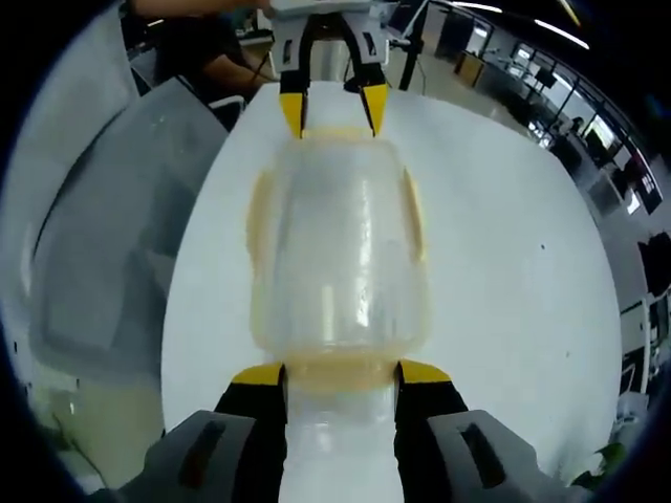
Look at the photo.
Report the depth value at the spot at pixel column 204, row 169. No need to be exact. That's 299 millimeters.
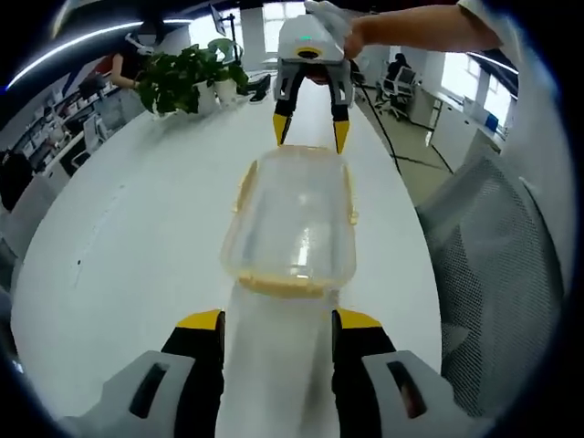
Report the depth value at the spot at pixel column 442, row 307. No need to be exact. That's 206 millimeters.
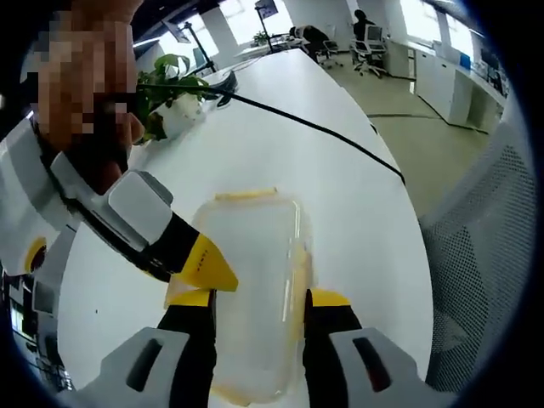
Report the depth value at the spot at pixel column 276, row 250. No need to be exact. That's 200 millimeters.
